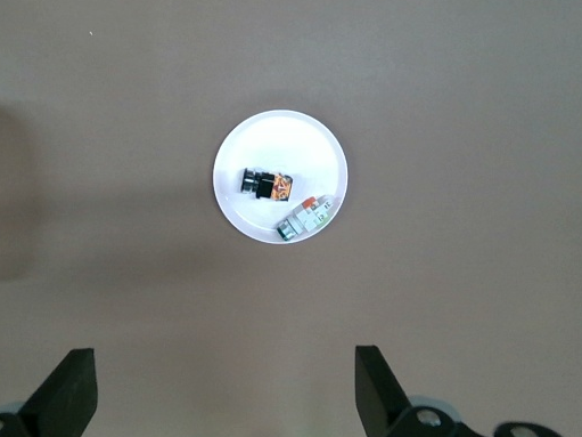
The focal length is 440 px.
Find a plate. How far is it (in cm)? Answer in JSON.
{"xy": [280, 140], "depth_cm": 61.1}
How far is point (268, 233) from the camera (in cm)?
62.6
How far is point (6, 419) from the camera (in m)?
0.107
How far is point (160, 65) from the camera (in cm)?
59.3
